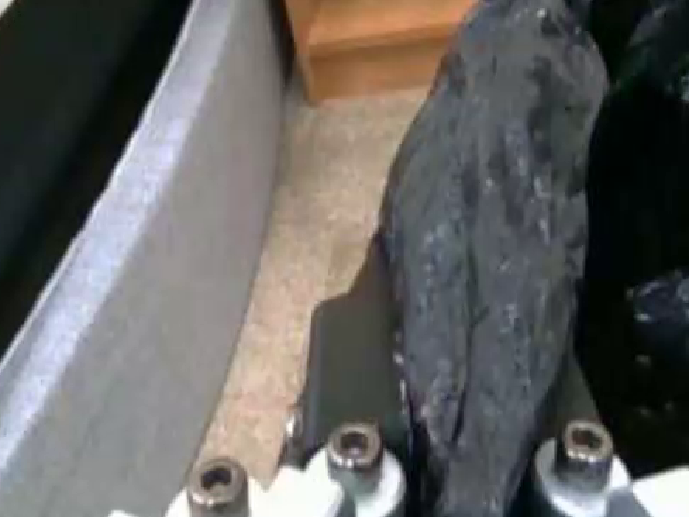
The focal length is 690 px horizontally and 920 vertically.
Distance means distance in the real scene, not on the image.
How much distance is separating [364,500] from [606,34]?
0.307 feet

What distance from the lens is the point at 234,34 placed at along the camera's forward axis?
28.35 inches

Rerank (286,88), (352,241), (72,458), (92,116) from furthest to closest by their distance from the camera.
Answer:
1. (286,88)
2. (352,241)
3. (92,116)
4. (72,458)

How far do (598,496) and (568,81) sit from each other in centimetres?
5.7

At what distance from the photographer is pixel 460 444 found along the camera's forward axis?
0.309ft

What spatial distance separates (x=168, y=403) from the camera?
57.6 centimetres

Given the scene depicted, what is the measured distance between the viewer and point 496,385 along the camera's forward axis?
97mm

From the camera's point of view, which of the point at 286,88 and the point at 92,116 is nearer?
the point at 92,116

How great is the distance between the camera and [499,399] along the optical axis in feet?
0.314

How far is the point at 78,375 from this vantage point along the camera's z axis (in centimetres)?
48.3

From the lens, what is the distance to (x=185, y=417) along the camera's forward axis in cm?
59.9

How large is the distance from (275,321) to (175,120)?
18.3cm

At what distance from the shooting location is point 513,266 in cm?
10.3

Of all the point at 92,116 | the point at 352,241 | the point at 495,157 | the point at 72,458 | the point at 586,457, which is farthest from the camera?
the point at 352,241

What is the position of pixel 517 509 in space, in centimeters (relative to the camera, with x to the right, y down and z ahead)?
(2.4, 2.6, 9.4)

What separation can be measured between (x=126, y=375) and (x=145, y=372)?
2.3 cm

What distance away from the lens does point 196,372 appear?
2.023 ft

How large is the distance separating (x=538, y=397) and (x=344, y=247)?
0.649 m

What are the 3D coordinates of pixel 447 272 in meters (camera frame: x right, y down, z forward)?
(0.016, 0.002, 0.107)

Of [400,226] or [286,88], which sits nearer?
[400,226]

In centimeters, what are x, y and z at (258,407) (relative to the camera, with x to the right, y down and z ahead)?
(-7.9, 10.5, 64.3)

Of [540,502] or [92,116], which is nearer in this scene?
[540,502]

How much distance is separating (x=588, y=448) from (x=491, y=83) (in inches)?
2.03
